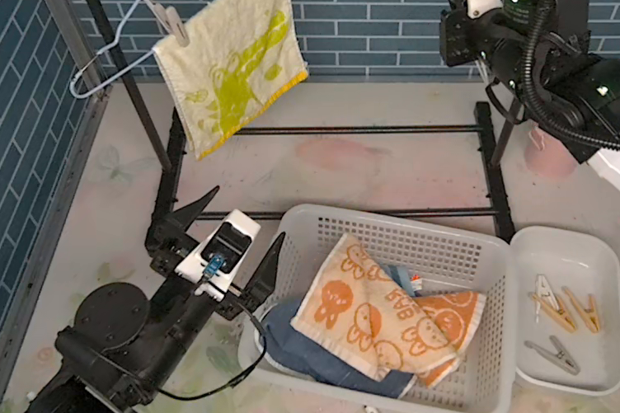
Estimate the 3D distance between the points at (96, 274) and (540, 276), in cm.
69.9
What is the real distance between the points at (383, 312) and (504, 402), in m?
0.191
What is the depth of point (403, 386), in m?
0.826
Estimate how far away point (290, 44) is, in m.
0.963
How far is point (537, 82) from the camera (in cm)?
50.5
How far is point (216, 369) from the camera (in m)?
0.865
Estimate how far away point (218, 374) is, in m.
0.863
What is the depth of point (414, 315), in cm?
82.9
